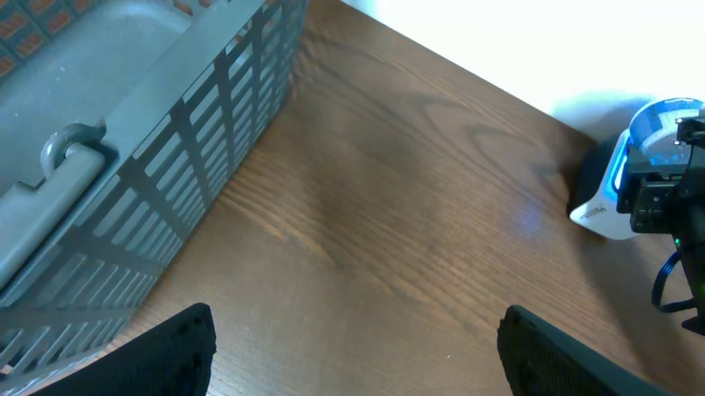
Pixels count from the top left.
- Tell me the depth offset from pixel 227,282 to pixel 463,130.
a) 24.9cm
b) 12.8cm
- b
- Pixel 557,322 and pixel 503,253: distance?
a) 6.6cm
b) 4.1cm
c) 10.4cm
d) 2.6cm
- c
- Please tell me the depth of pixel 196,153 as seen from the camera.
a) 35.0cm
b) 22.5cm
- b
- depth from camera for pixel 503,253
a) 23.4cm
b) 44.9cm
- b
